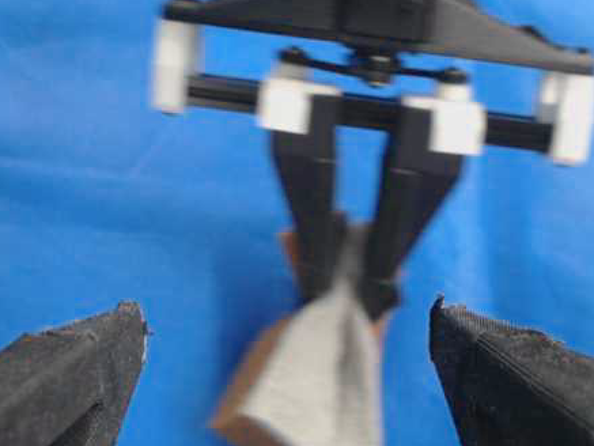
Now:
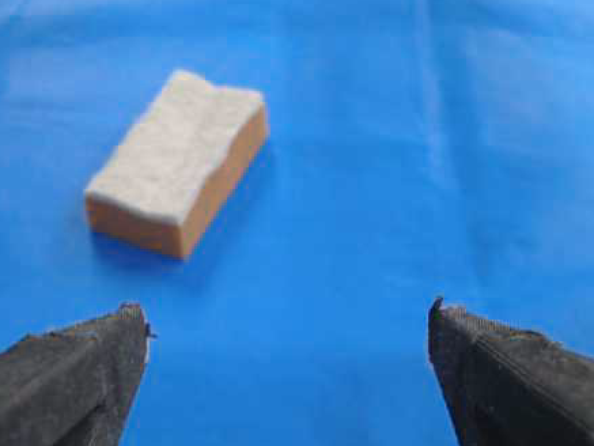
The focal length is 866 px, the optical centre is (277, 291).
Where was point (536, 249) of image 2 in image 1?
hidden
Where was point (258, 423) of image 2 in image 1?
out of view
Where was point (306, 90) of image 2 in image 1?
hidden
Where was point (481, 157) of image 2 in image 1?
[528, 274]
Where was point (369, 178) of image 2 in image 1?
hidden
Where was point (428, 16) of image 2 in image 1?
hidden
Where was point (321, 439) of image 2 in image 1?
out of view
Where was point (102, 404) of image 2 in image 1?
on the gripper
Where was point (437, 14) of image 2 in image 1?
hidden
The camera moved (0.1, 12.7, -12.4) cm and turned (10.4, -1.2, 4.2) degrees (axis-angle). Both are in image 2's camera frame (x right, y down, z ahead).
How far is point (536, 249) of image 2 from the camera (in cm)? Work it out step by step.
Match in image 1: hidden, so can't triangulate
Estimated depth ≈ 44.1 cm
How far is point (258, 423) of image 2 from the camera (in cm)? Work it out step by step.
Match in image 1: out of view, so can't triangulate
Estimated depth ≈ 37.5 cm
